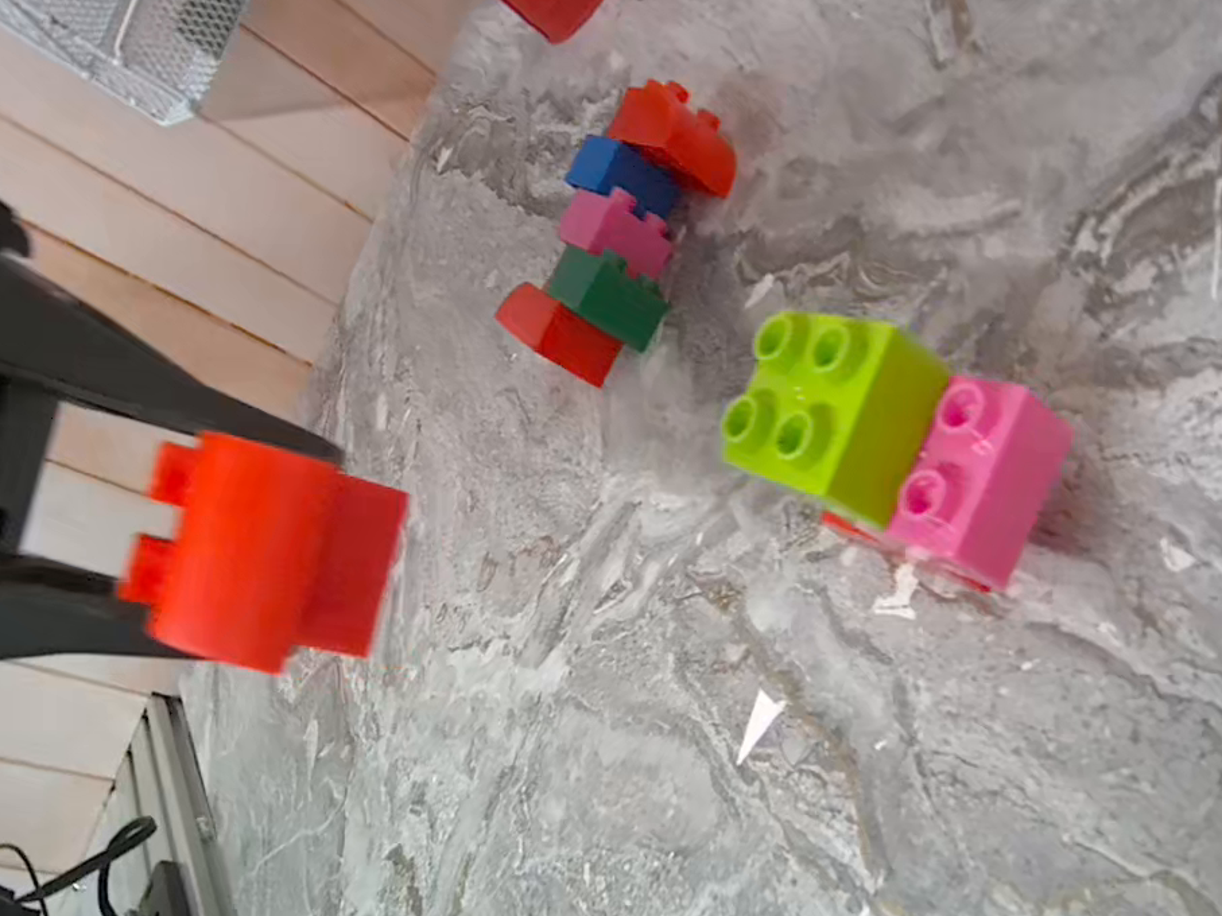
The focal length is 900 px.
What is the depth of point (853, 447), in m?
0.163
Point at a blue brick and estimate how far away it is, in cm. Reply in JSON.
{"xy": [612, 169], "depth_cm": 33.3}
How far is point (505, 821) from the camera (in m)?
0.306
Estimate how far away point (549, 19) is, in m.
0.489
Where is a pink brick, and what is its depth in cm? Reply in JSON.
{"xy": [980, 484], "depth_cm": 16.2}
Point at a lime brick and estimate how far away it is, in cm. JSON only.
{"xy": [827, 427], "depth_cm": 16.4}
